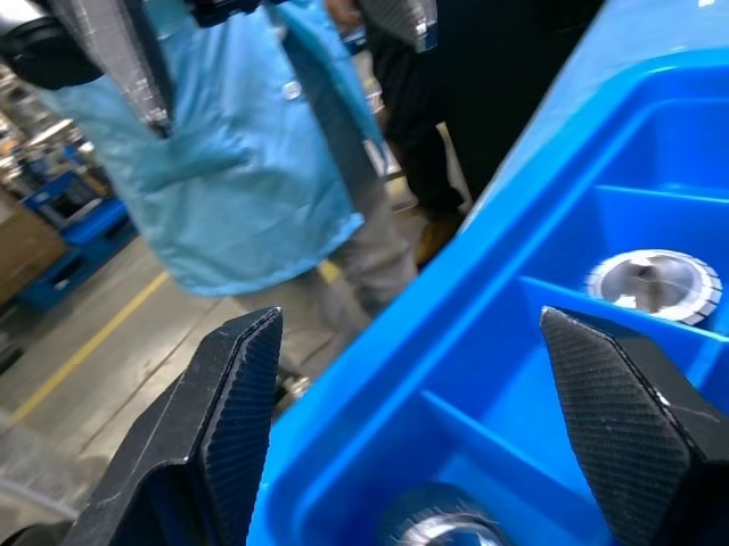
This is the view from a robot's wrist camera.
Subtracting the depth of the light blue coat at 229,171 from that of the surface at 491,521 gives -40.7 centimeters.
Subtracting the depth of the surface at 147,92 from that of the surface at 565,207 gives 7.5 centimeters.
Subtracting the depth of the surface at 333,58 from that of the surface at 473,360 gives -42.8 centimeters.
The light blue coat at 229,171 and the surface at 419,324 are 44.8 centimeters apart.
